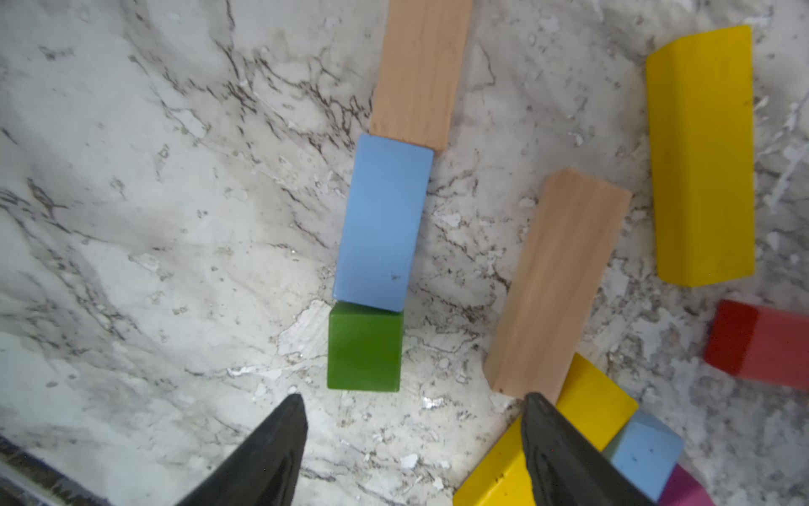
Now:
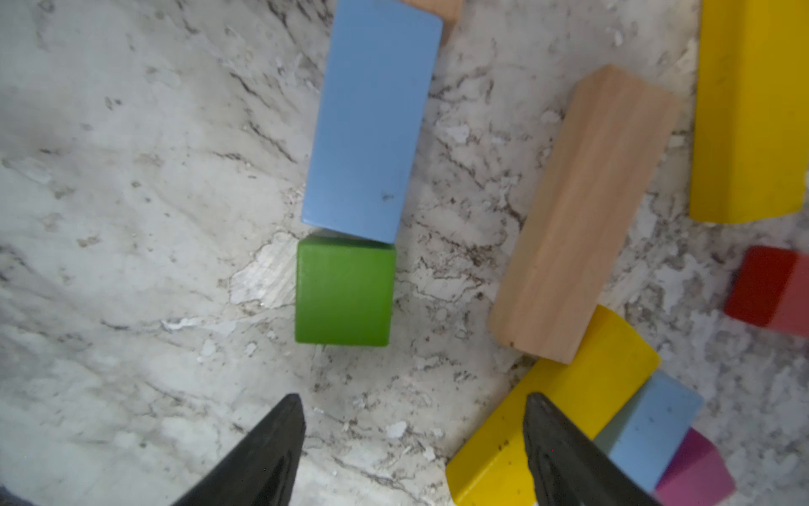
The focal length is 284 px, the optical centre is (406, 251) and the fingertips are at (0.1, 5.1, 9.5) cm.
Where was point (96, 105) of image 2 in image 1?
[190, 216]
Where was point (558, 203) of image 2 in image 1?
[532, 276]
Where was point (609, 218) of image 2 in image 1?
[577, 286]
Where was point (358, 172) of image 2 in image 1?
[373, 260]
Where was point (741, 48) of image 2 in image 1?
[678, 149]
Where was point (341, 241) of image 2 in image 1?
[360, 311]
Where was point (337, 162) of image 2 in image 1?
[358, 254]
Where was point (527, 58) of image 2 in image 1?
[504, 160]
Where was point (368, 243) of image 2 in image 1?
[381, 311]
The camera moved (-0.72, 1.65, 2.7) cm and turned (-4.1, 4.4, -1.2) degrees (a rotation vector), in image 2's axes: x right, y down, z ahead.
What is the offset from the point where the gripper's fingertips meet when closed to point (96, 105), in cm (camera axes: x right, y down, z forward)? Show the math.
In image 1: (190, 216)
Lens distortion: small
With the camera's turn undone = (190, 216) rotated by (4.1, -4.4, 1.2) degrees = (151, 187)
Shift in y = 187 − 105 = 82 px
Pixels from centre = 187 − 251 = -64 px
Depth = (focal length × move down − pixels from centre × move ahead) ÷ shift = (284 × 1.65 − (-64) × 2.7) ÷ 82 = (468.6 − (-172.8)) ÷ 82 = 641.4 ÷ 82 = 7.8 cm
Right of the camera ≈ -8.6 cm
Down from the camera ≈ -3.8 cm
Offset = (right, down, depth) − fingertips = (-8.6, -3.8, 7.8) − (0.1, 5.1, 9.5) = (-8.7, -8.9, -1.7) cm
Would closing now pinch that exact spot? no
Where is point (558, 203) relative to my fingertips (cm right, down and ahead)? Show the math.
In image 1: (532, 276)
Lens distortion: small
With the camera's turn undone = (532, 276) rotated by (4.1, -4.4, 1.2) degrees = (506, 257)
Shift in y = 257 − 203 = 54 px
Pixels from centre = 257 − 251 = 6 px
Depth = (focal length × move down − pixels from centre × move ahead) ÷ shift = (284 × 1.65 − 6 × 2.7) ÷ 54 = (468.6 − 16.2) ÷ 54 = 452.4 ÷ 54 = 8.4 cm
Right of the camera = (x − centre x) × depth ÷ focal length = (558 − 406) × 8.4 ÷ 284 = 4.5 cm
Down from the camera = (y − centre y) × depth ÷ focal length = (203 − 251) × 8.4 ÷ 284 = -1.4 cm
Offset = (right, down, depth) − fingertips = (4.5, -1.4, 8.4) − (0.1, 5.1, 9.5) = (4.4, -6.5, -1.1) cm
Would closing now pinch that exact spot? no
